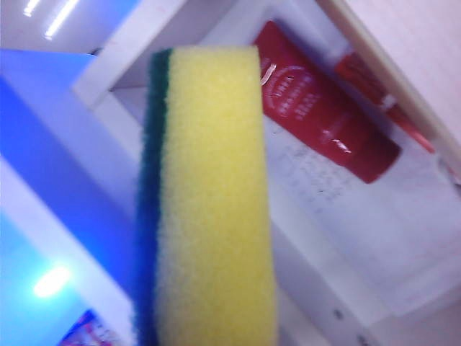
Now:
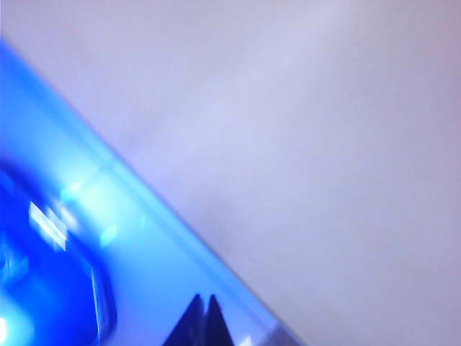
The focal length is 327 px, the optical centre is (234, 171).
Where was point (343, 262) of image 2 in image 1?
out of view
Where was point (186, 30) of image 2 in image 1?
out of view
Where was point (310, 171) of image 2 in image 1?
out of view
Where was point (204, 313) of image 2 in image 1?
on the gripper
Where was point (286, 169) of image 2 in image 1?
out of view
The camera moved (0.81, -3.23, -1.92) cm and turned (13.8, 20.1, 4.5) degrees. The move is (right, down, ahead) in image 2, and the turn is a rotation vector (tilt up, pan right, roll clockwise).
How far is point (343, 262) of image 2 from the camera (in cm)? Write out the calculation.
Same point in image 1: out of view, so can't triangulate
Depth ≈ 10.9 cm
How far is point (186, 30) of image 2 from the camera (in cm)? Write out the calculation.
Same point in image 1: out of view, so can't triangulate
Depth ≈ 9.5 cm
